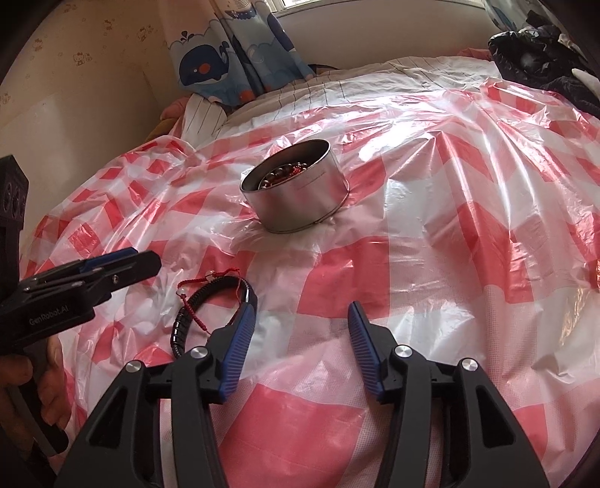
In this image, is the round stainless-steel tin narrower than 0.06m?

no

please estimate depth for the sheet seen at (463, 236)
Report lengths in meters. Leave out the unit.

0.104

